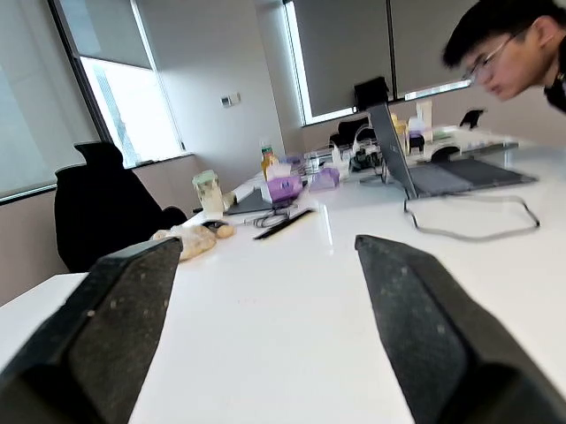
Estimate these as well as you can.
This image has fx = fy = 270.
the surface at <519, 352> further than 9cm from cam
no

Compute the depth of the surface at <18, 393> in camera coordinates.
about 4.5cm

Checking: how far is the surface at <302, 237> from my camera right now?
about 59.0cm

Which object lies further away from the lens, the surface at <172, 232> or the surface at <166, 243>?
the surface at <172, 232>

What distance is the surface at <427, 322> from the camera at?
about 6.1cm

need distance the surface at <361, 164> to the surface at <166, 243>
about 105.0cm

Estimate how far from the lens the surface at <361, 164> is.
about 104.3cm

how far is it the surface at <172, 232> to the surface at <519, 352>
about 72.4cm

